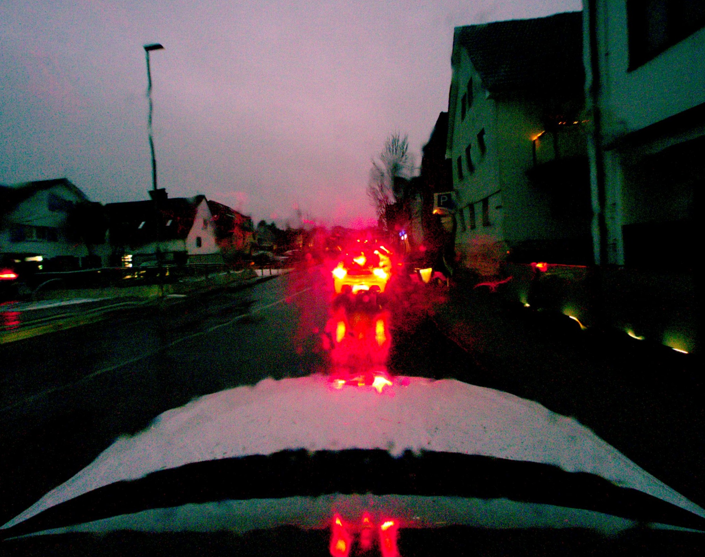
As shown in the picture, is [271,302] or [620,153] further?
[271,302]

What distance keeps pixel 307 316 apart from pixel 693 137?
7.86 metres

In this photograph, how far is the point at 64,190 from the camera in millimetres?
24494

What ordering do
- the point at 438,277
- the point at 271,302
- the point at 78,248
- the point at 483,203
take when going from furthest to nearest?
the point at 78,248, the point at 483,203, the point at 438,277, the point at 271,302

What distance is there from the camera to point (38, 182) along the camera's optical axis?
79.4 feet

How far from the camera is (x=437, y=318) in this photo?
717 centimetres

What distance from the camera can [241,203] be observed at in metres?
29.7

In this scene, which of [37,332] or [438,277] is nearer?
[37,332]

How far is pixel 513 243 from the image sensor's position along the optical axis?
1196 cm

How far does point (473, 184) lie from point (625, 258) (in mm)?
9543

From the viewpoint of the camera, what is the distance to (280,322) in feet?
23.9

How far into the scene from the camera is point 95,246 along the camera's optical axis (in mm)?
27128

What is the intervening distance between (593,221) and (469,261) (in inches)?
391

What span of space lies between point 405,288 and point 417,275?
92 centimetres

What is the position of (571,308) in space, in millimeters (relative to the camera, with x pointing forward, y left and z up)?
(5150, -3444, -451)

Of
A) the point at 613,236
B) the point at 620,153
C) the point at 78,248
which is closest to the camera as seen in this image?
the point at 620,153

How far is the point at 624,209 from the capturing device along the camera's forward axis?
655cm

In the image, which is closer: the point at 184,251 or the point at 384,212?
the point at 384,212

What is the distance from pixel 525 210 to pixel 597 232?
195 inches

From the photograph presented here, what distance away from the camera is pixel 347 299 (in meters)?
9.69

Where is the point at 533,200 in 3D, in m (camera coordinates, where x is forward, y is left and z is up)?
(11.78, -6.67, 2.84)

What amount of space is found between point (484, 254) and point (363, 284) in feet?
24.8

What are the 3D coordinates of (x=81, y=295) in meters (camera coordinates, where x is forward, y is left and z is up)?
(12.17, 10.17, -0.62)
